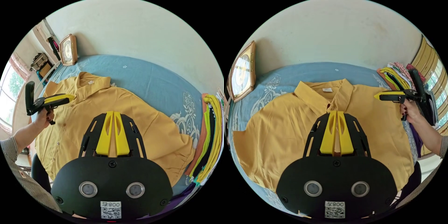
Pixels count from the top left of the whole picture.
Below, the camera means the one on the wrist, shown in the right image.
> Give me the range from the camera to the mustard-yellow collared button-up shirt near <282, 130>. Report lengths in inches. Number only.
7.6
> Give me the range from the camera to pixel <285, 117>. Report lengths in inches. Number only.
8.5
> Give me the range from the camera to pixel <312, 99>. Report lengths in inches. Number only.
9.7
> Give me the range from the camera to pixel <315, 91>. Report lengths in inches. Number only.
9.6
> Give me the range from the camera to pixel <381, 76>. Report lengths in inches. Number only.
25.7
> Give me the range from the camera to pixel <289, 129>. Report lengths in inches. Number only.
8.0
